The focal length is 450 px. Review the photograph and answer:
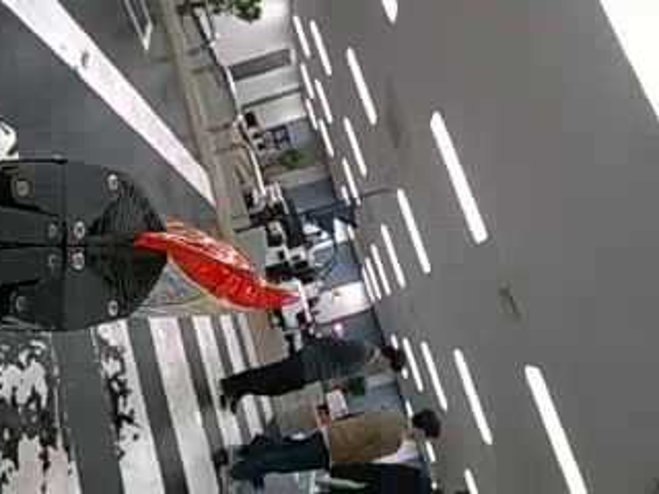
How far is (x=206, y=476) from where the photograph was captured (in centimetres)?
310.9

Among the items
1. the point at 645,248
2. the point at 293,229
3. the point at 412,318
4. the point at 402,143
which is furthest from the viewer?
the point at 293,229

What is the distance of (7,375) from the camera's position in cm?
155.2

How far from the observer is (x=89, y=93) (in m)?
3.09

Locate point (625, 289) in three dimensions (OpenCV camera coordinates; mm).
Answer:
(1557, 223, 2423)

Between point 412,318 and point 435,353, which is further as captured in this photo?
point 412,318

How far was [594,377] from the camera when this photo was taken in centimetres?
297.7

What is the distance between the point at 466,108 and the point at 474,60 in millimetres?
450

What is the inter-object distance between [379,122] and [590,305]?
453.6cm

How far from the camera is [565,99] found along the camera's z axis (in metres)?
2.46

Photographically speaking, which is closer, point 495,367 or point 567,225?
point 567,225

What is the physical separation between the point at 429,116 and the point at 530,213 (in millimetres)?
1798

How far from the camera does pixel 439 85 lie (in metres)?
4.09

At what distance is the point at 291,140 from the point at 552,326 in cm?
830.8

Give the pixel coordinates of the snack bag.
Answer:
(215, 276)

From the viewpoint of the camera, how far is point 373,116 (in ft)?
22.47

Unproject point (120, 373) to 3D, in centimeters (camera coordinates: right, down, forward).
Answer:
(-113.7, 68.9, 236.4)

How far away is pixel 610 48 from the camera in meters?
2.06
